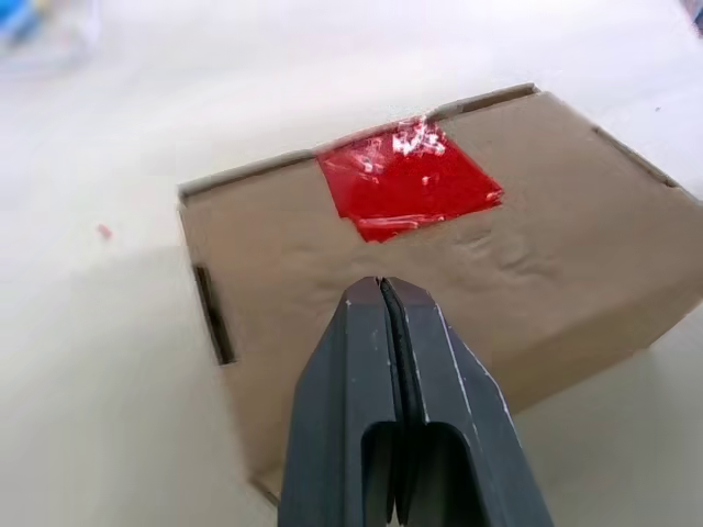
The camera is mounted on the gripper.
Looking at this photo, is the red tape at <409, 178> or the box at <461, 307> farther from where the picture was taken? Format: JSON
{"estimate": "red tape"}

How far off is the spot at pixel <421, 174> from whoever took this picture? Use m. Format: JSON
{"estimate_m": 0.13}

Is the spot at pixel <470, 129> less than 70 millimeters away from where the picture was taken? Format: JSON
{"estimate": false}

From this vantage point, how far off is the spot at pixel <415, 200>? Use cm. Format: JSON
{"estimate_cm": 12}

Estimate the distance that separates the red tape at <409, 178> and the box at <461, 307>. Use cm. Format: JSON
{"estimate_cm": 5}

